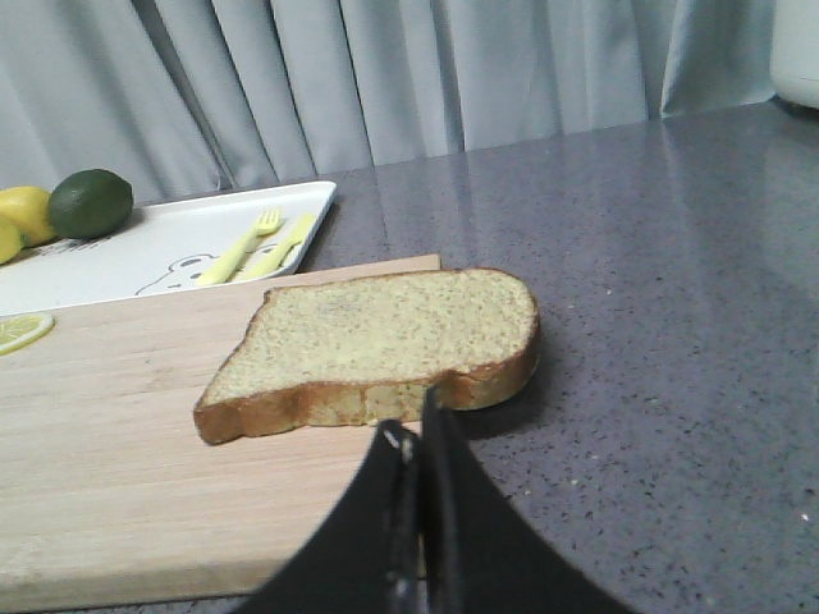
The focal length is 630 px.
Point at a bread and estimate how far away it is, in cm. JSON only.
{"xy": [385, 338], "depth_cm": 28.0}
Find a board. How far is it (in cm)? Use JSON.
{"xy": [117, 448], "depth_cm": 27.0}
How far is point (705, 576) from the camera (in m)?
0.185
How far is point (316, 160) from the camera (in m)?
0.767
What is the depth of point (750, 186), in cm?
47.7
